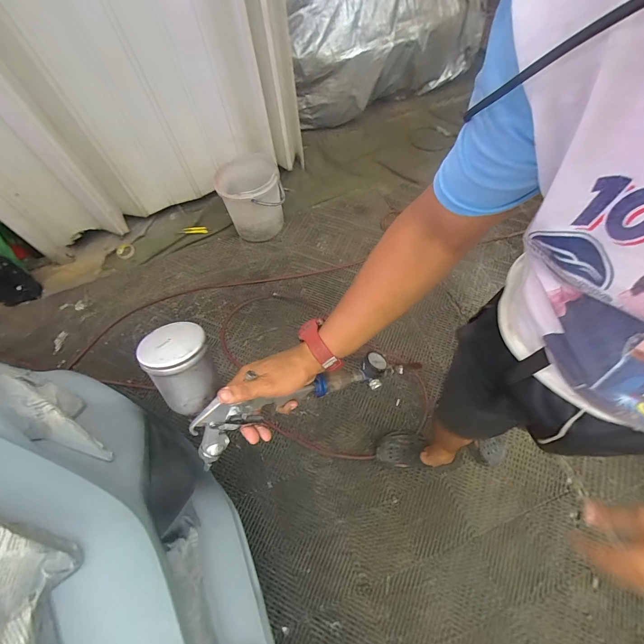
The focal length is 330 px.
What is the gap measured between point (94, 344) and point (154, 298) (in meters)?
0.327

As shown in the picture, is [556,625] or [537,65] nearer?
[537,65]

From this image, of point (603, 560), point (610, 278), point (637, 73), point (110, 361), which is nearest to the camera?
point (637, 73)

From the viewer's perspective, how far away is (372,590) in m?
1.079

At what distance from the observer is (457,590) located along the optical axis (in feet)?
3.520

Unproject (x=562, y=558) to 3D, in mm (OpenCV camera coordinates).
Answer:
(784, 771, 1080)

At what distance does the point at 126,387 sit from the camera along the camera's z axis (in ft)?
4.590

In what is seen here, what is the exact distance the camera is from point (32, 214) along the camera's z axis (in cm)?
156.2

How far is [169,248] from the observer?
1.728 m

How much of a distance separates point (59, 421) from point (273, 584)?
3.015ft

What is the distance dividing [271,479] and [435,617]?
2.202ft

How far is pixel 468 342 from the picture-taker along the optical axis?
2.039 feet

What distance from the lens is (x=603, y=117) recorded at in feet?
0.621

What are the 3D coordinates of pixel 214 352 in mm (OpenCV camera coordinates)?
(-476, 137, 1470)

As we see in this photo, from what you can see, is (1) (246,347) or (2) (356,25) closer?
(1) (246,347)

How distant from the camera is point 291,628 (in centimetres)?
104.0

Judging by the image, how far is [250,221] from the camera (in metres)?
1.581

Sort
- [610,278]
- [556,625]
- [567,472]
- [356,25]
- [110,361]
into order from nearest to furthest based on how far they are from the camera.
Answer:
[610,278], [556,625], [567,472], [110,361], [356,25]

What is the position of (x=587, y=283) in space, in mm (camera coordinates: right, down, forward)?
(221, -32, 275)

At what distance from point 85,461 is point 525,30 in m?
0.711

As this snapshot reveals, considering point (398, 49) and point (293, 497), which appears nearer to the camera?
point (293, 497)

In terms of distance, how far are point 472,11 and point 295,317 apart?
1923 millimetres

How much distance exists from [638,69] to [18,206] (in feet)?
6.825
